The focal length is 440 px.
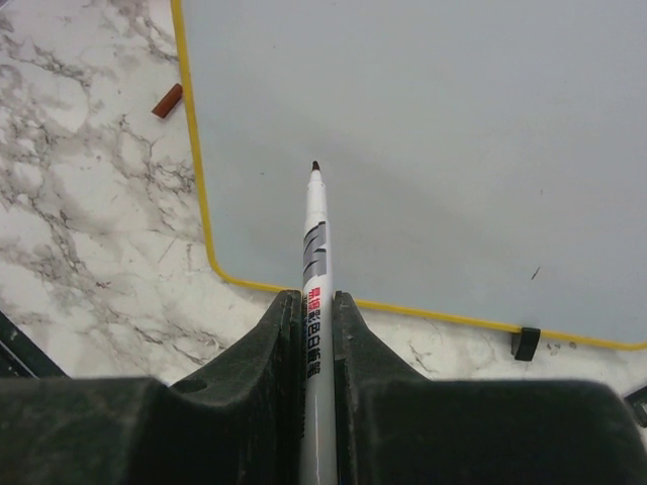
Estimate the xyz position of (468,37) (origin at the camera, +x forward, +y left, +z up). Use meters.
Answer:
(0.229, -0.077, 0.108)

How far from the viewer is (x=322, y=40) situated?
247 millimetres

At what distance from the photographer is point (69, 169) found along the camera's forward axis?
456mm

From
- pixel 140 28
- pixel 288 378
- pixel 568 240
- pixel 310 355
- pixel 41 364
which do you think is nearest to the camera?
pixel 288 378

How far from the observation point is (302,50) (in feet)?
0.827

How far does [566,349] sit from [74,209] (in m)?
0.469

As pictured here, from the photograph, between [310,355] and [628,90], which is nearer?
[310,355]

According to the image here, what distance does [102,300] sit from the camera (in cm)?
40.4

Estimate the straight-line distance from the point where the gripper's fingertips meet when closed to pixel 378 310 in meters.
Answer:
0.233

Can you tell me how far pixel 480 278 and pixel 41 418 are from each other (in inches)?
12.17

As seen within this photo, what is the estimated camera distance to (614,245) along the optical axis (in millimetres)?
275

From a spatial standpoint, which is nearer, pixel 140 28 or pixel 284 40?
pixel 284 40

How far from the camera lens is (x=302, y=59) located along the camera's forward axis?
255 mm

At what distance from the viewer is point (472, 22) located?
225 millimetres

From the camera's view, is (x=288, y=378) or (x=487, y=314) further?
(x=487, y=314)

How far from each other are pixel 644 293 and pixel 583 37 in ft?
0.585

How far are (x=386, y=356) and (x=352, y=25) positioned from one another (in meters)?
0.207

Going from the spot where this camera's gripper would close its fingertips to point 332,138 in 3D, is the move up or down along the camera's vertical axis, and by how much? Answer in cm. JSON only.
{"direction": "up", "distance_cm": 8.5}

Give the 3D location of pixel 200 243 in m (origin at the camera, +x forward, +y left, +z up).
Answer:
(0.413, 0.114, 0.000)

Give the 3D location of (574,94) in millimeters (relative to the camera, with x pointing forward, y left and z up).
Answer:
(233, -136, 80)

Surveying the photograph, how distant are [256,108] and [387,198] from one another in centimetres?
10.2

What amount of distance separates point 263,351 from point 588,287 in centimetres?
28.3

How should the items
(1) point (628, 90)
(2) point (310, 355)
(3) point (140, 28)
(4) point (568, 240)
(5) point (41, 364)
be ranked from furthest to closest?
(3) point (140, 28) > (5) point (41, 364) > (4) point (568, 240) > (1) point (628, 90) > (2) point (310, 355)

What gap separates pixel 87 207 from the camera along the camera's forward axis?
1.439 ft

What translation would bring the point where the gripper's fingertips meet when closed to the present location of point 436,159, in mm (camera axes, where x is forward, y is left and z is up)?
(121, -71, 72)

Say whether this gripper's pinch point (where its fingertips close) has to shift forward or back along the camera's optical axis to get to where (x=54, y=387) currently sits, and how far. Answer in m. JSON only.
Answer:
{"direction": "back", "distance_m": 0.114}

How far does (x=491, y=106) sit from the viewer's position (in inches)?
9.67
